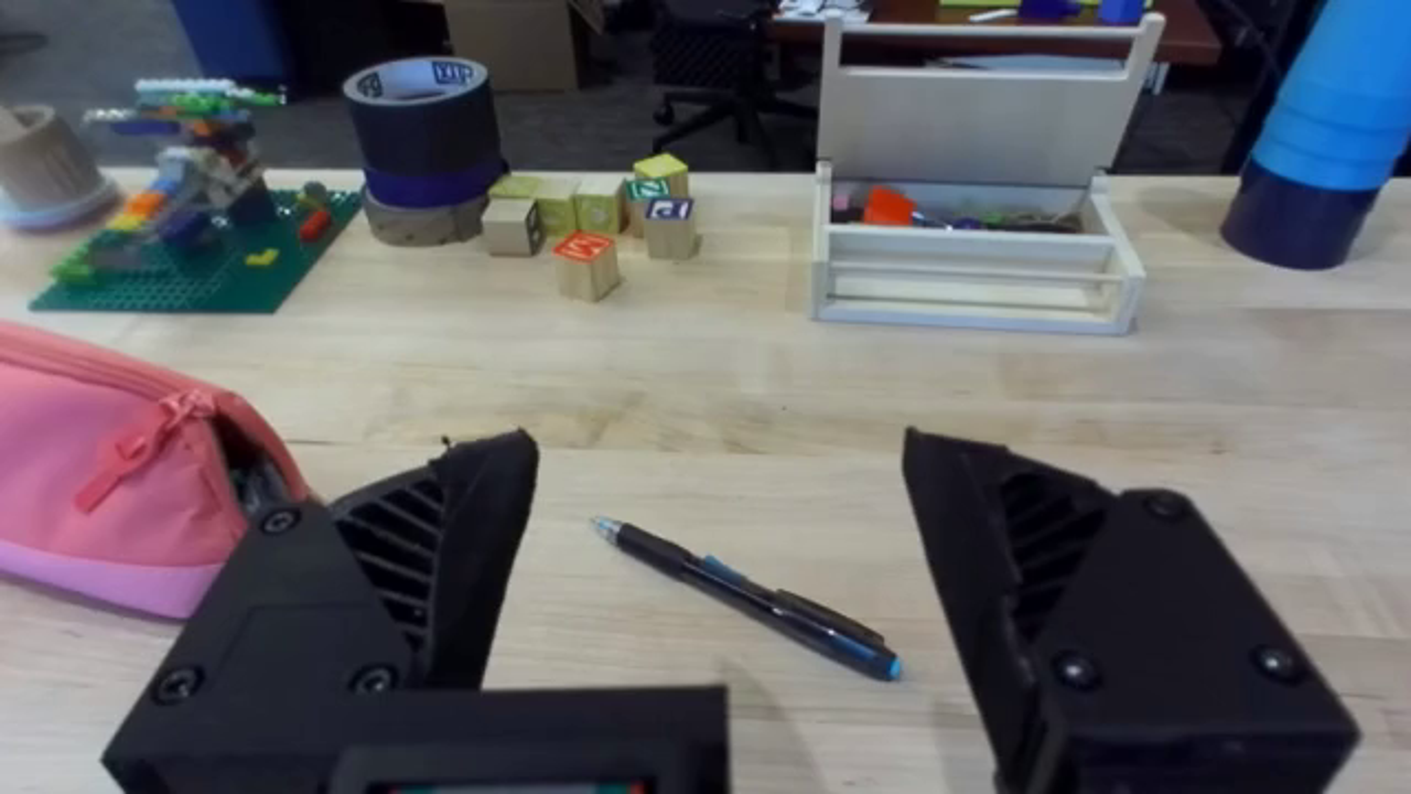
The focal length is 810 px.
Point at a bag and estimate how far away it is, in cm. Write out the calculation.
Position in the image: (122, 475)
Endpoints: (99, 598), (166, 371)
Size in the image = √((166 − 99)² + (598 − 371)²) = 237 px
True size ≈ 9.5 cm
Depth = focal length × true size ÷ size in the image = 810 × 9.5 ÷ 237 = 32.5 cm
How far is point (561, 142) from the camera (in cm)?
275.5
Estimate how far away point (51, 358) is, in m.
0.323
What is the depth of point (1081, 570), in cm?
12.1
